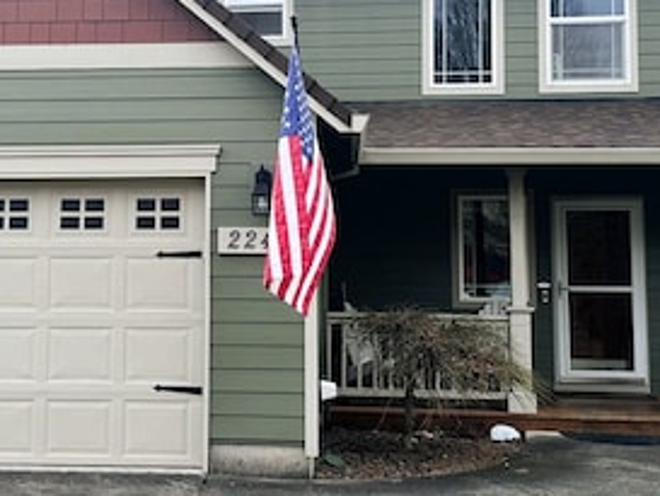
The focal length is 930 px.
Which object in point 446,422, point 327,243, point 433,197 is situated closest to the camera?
point 327,243

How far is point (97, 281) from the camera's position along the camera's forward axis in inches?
294

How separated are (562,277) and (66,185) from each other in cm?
605

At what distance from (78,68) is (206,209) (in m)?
1.54

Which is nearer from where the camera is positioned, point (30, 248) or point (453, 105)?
point (30, 248)

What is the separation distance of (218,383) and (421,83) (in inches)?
206

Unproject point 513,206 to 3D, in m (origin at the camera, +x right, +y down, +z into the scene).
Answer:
(1.81, -0.43, 9.59)

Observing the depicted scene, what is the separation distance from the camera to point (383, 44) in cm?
1116

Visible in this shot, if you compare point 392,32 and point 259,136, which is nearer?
point 259,136

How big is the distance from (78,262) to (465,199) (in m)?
5.17

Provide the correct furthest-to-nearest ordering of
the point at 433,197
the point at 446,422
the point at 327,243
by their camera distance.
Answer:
the point at 433,197, the point at 446,422, the point at 327,243

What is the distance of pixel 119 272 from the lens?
7.48 meters

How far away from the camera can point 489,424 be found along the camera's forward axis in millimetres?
9414

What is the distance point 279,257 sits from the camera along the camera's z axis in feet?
20.9

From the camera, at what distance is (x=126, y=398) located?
745 cm

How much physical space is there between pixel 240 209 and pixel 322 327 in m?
2.12

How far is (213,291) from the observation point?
7.34 metres

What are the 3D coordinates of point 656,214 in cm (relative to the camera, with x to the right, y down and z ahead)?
(365, -41, 1108)

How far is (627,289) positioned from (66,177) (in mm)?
6689

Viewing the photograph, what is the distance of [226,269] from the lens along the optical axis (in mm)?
7342

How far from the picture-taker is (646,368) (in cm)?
1110

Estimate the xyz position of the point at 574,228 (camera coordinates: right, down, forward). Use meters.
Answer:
(2.77, -0.25, 11.15)

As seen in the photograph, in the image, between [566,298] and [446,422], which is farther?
[566,298]
